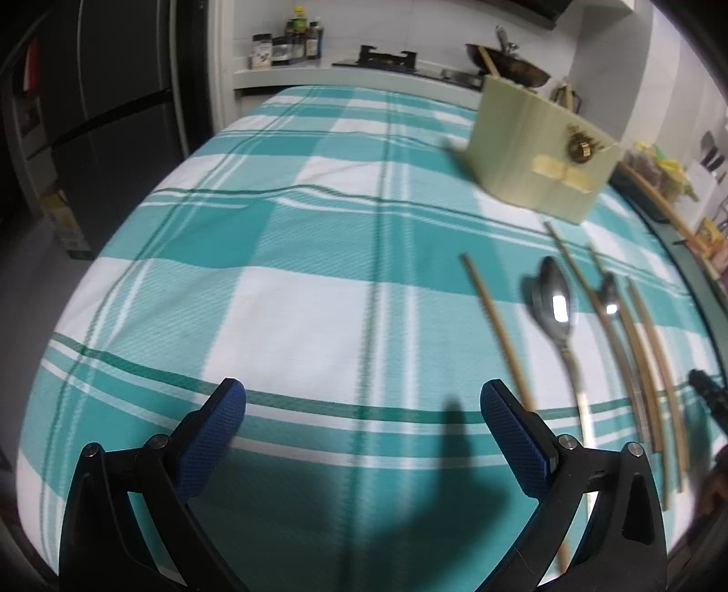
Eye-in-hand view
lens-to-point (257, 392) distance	4.7 in
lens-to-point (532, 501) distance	3.6 in
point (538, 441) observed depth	2.5 in
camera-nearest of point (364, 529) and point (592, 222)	point (364, 529)
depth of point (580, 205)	9.6 in
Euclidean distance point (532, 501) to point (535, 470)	2.6 in
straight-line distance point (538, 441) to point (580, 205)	12.4 in
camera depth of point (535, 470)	2.4 in
